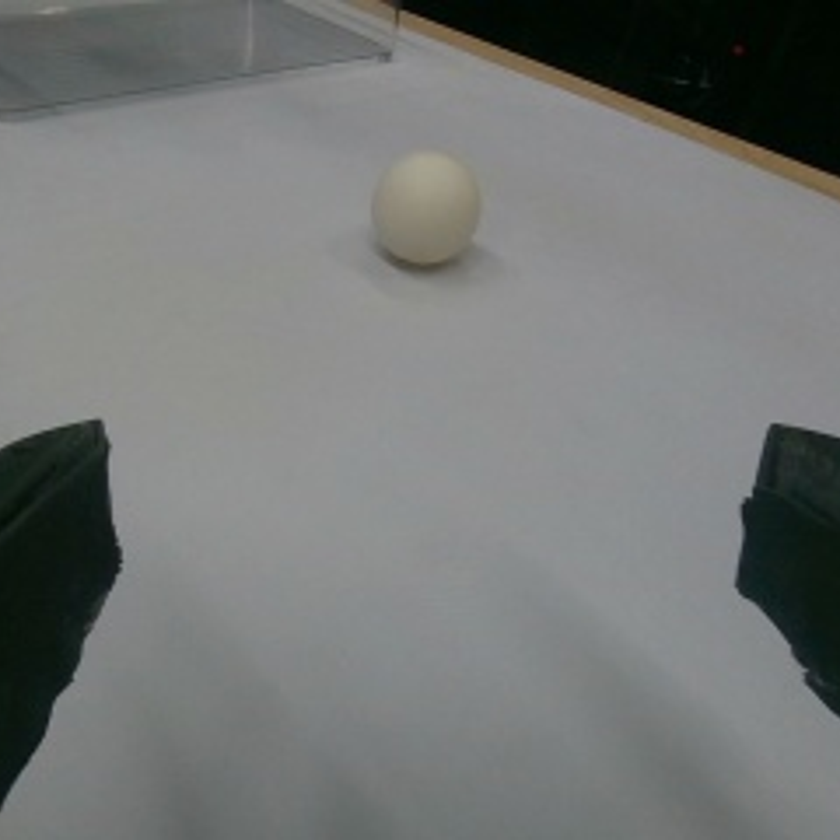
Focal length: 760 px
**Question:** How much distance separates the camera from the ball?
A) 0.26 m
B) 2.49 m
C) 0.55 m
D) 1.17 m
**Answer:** A)

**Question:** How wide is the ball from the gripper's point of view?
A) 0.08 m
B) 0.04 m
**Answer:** B)

